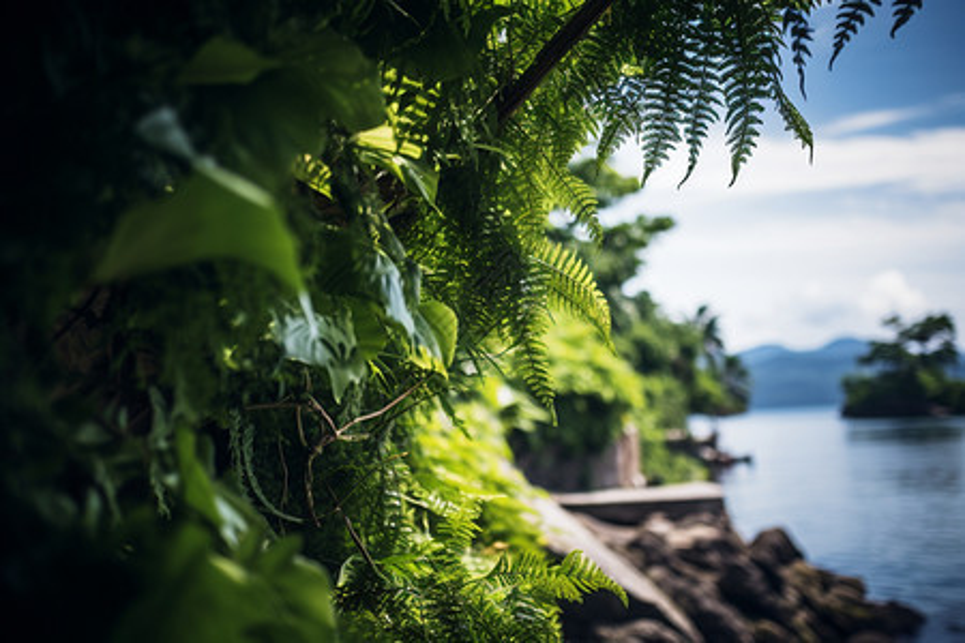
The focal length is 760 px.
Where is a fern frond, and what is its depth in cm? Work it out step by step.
Pixel: (702, 93)
Opposite edges: (680, 185), (710, 20)
Size in pixels = sqrt((710 - 680)**2 + (185 - 20)**2) = 168 px
Actual size ~ 16.3 cm
Depth = focal length * actual size / size in pixels = 760 * 16.3 / 168 = 73.7 cm
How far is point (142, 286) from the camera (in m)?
0.478
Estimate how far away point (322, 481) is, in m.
0.855
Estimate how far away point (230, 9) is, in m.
0.477
